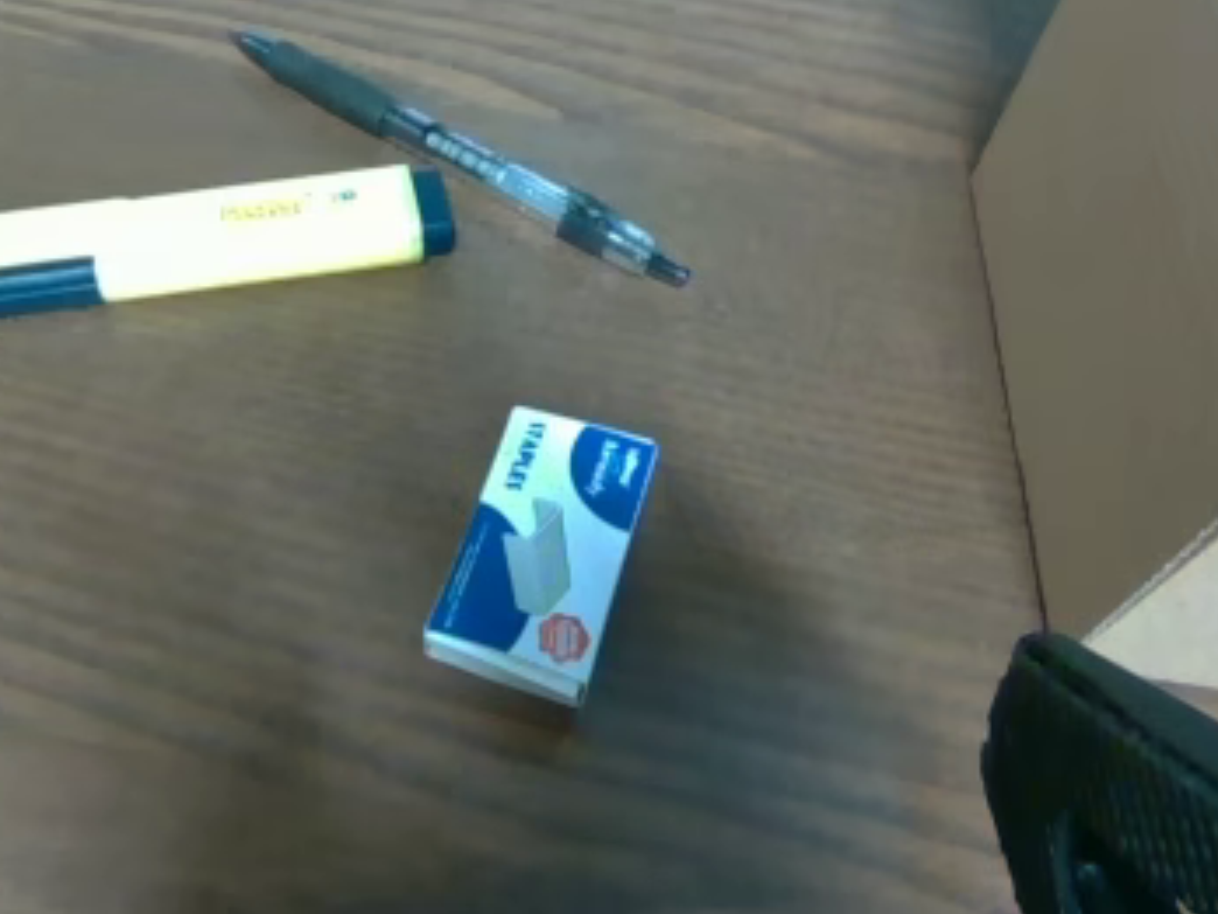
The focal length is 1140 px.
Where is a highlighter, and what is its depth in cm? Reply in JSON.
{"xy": [113, 250], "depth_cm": 25.9}
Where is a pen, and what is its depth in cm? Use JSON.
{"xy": [586, 222], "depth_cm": 27.9}
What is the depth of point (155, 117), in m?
0.31
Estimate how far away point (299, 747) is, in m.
0.20
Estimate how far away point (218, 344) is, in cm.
26.1
